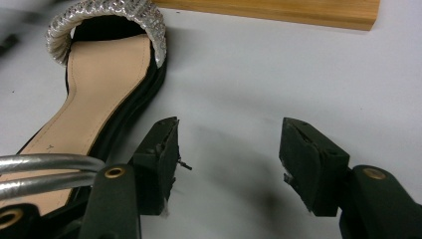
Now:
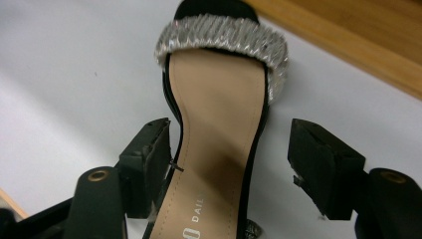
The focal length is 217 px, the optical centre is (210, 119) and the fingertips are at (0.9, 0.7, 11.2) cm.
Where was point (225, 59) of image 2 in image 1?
[118, 41]
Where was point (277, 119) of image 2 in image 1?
[173, 83]
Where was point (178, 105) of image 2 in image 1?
[70, 88]
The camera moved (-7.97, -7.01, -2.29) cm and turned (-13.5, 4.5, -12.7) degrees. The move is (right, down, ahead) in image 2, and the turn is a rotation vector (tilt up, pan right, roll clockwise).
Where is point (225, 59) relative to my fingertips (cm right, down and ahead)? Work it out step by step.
Same point in image 1: (118, 41)
Lens distortion: small
Corrected for the turn = (118, 41) rotated by (13.5, -4.5, 12.7) degrees = (112, -53)
Parallax in x = 112 - 225 = -113 px
Pixels from centre = 112 - 210 = -98 px
Depth = (focal length * move right - pixels from centre * move ahead) / parallax = (217 * (-7.97) - (-98) * (-2.29)) / (-113) = (-1729.49 - 224.42) / (-113) = -1953.91 / (-113) = 17.3 cm
Right of the camera = (x - centre x) * depth / focal length = (225 - 210) * 17.3 / 217 = 1.2 cm
Down from the camera = (y - centre y) * depth / focal length = (59 - 119) * 17.3 / 217 = -4.8 cm
From the fingertips = (right, down, depth) - fingertips = (1.2, -4.8, 17.3) - (0.9, 0.7, 11.2) = (0.3, -5.5, 6.1) cm
Between the fingers? no
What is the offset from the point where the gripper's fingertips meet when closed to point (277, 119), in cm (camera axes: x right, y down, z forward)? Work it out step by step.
Same point in image 1: (173, 83)
Lens distortion: small
Corrected for the turn = (173, 83) rotated by (13.5, -4.5, 12.7) degrees = (167, 16)
Parallax in x = 167 - 277 = -110 px
Pixels from centre = 167 - 210 = -43 px
Depth = (focal length * move right - pixels from centre * move ahead) / parallax = (217 * (-7.97) - (-43) * (-2.29)) / (-110) = (-1729.49 - 98.47) / (-110) = -1827.96 / (-110) = 16.6 cm
Right of the camera = (x - centre x) * depth / focal length = (277 - 210) * 16.6 / 217 = 5.1 cm
Down from the camera = (y - centre y) * depth / focal length = (119 - 119) * 16.6 / 217 = 0.0 cm
From the fingertips = (right, down, depth) - fingertips = (5.1, 0.0, 16.6) - (0.9, 0.7, 11.2) = (4.2, -0.7, 5.4) cm
Between the fingers? no
